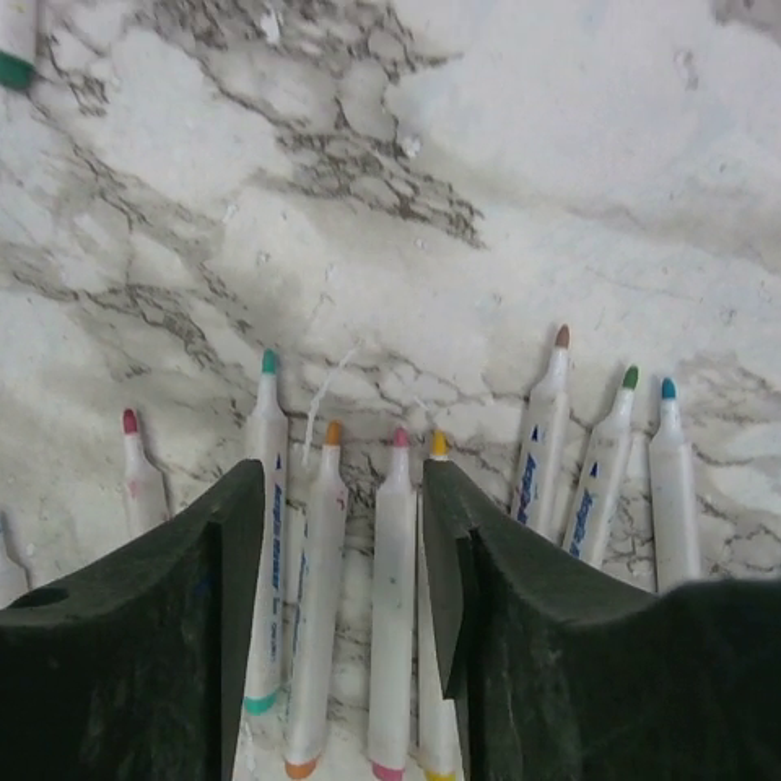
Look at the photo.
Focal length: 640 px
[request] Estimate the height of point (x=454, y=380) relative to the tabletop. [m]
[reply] 0.000 meters
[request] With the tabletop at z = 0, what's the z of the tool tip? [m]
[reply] 0.052 meters
